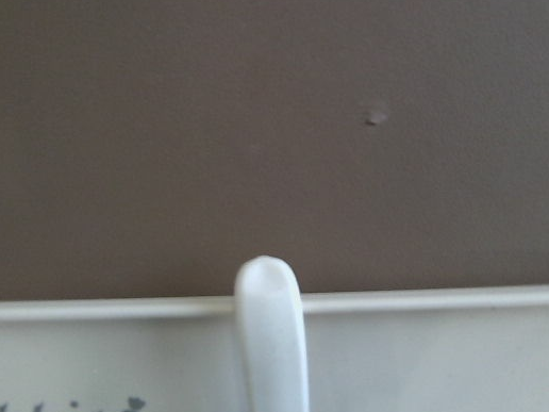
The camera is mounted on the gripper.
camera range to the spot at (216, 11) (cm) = 12.9
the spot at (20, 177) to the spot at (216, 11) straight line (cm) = 7.3
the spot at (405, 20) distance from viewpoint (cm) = 13.2
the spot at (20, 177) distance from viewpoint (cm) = 13.8
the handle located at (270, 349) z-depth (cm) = 12.9
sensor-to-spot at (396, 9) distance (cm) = 13.1
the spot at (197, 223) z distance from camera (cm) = 14.4
